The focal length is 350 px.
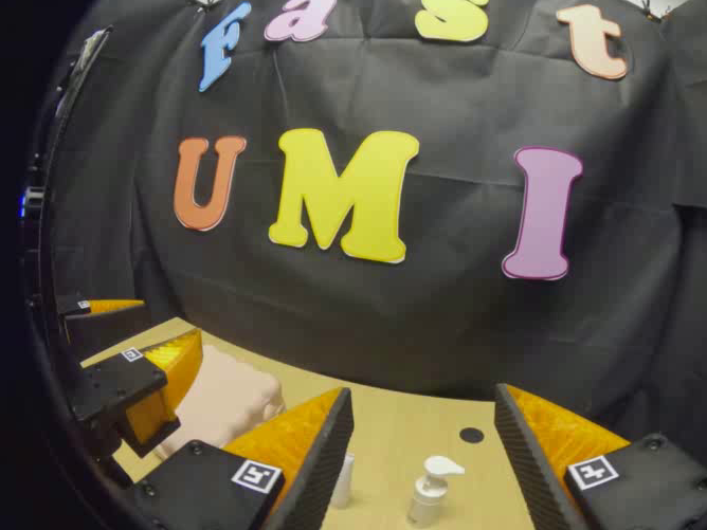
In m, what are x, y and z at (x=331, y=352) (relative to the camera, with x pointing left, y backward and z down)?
(0.060, -0.855, 0.249)

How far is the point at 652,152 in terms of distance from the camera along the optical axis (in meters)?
0.53

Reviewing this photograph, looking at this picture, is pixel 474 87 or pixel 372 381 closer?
pixel 474 87

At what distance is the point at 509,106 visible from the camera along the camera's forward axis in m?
0.60

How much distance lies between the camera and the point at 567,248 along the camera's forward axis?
2.084 ft

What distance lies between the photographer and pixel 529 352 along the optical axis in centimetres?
71.6

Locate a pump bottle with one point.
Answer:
(430, 492)

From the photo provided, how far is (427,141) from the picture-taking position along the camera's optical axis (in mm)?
665

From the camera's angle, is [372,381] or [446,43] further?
[372,381]

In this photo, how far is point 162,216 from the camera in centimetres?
88.5

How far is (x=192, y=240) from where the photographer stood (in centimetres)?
87.6

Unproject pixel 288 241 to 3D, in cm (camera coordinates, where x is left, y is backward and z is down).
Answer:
(15.3, -80.2, -6.2)

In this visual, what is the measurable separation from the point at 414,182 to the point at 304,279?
0.35 meters

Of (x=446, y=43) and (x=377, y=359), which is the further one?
(x=377, y=359)

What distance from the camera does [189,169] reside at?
32.67 inches

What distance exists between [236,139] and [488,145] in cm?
59.2

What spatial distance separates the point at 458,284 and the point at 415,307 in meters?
0.11

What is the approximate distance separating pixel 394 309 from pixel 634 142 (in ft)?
2.34
